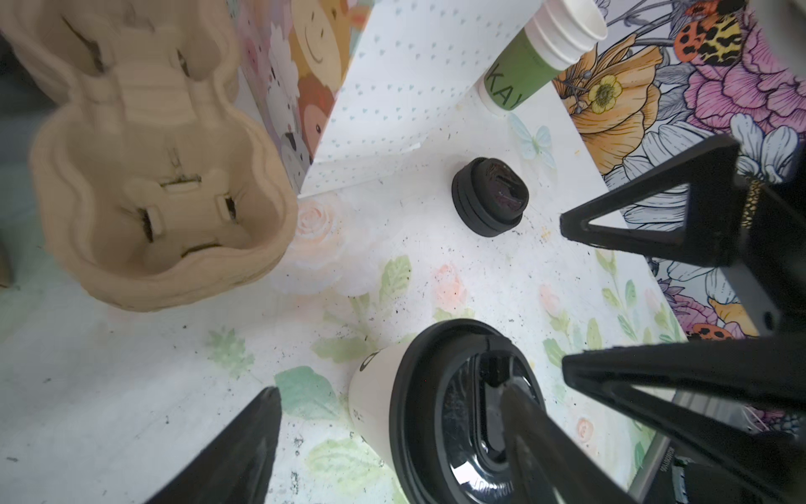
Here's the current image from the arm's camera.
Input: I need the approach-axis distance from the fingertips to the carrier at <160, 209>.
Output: About 10.6cm
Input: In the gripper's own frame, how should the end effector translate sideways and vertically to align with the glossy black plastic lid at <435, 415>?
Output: Right 1.9cm; down 2.5cm
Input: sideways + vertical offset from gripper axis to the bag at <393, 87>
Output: Right 0.2cm; up 8.9cm
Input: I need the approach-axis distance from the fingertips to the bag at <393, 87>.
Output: About 13.0cm
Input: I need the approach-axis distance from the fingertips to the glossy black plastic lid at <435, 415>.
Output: About 1.4cm
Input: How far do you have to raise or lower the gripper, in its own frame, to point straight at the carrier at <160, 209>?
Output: Up 2.6cm
